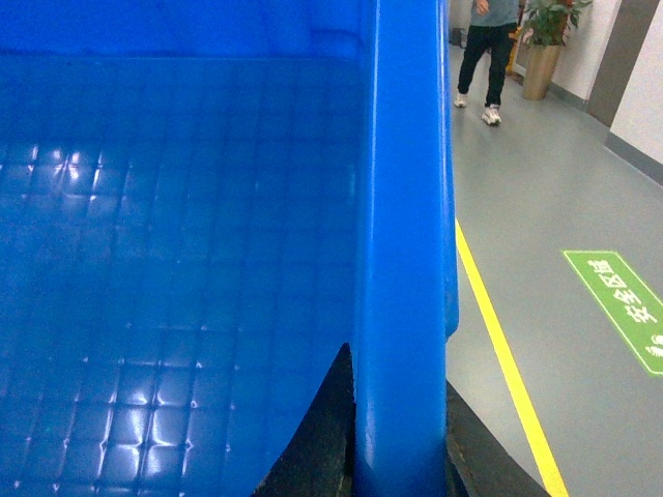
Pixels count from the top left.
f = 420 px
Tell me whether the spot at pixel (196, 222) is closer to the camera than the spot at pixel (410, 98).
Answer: nope
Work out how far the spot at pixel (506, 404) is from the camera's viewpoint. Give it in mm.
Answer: 1318 mm, roughly.
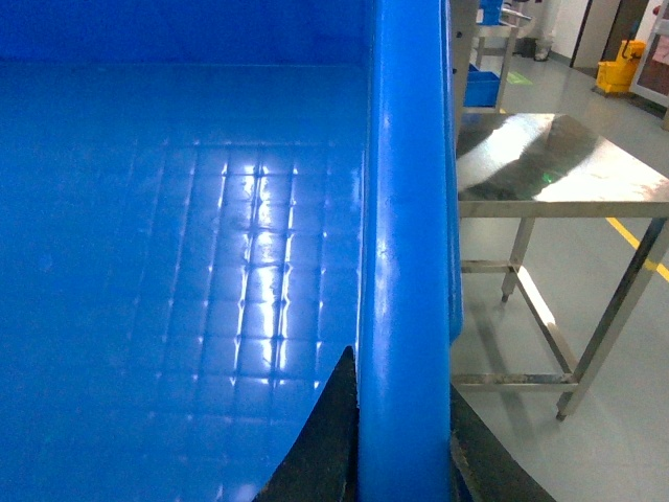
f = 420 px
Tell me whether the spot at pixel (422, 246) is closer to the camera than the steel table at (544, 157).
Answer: yep
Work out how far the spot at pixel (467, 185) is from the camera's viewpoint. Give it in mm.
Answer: 939 mm, roughly.
